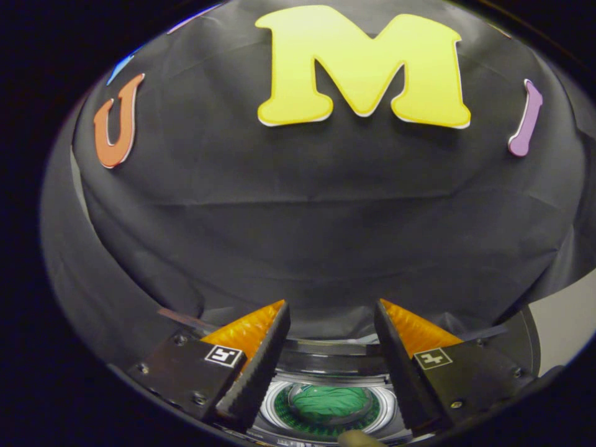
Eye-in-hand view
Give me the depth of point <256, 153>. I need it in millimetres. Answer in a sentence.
Seen from the camera, point <256, 153> lies at a depth of 329mm.
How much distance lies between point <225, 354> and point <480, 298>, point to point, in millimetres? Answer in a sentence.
The real-world distance between point <225, 354> and point <480, 298> is approximately 1029mm.
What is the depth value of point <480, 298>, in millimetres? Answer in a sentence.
Looking through the camera, point <480, 298> is about 553mm away.
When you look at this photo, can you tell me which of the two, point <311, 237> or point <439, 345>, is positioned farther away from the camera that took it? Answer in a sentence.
Checking point <311, 237> against point <439, 345>, the farther from the camera turns out to be point <311, 237>.
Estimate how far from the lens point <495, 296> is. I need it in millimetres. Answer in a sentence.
Looking through the camera, point <495, 296> is about 486mm away.
